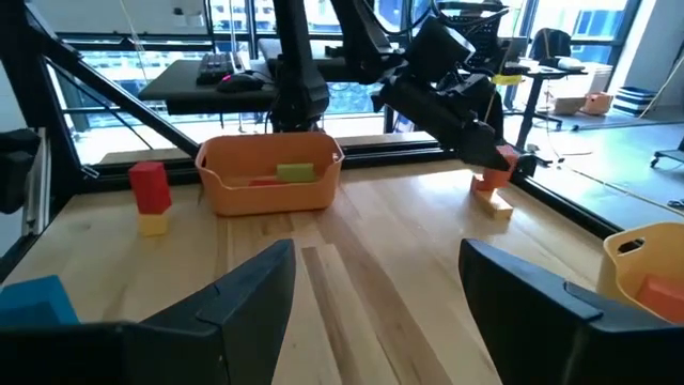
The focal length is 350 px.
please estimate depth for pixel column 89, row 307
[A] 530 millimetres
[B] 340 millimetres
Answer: [B]
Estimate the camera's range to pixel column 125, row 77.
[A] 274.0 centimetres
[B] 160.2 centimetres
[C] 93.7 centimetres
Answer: [A]
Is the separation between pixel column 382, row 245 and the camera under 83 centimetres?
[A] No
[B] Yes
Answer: [B]
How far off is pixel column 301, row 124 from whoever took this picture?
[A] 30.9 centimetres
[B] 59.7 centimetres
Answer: [B]
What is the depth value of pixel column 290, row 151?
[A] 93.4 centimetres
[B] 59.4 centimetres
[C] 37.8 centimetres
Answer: [B]
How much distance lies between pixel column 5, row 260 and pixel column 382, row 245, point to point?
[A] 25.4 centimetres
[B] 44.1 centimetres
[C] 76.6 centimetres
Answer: [B]
